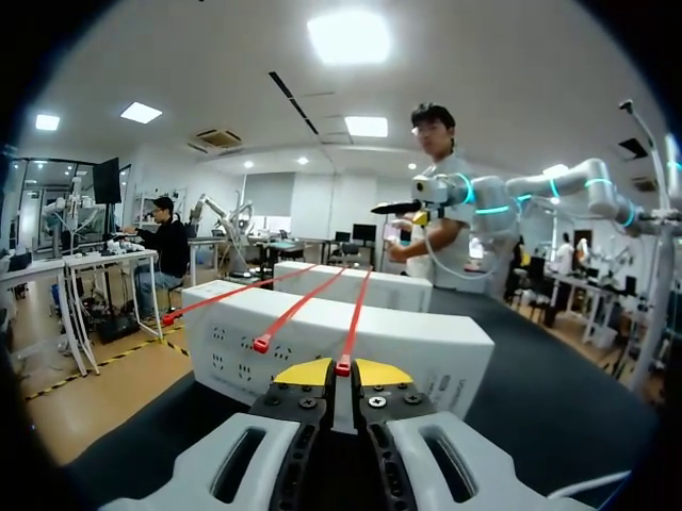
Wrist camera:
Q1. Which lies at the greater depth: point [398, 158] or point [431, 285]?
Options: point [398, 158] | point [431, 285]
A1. point [398, 158]

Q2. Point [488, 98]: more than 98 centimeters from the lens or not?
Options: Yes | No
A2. Yes

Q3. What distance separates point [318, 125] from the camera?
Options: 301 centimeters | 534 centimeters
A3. 301 centimeters

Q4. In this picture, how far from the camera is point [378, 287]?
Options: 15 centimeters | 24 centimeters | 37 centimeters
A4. 37 centimeters

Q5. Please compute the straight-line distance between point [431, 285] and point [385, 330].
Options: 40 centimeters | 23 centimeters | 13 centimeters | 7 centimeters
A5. 23 centimeters

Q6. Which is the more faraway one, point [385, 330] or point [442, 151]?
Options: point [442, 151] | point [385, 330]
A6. point [442, 151]

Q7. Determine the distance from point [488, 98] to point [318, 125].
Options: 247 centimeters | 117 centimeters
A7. 247 centimeters

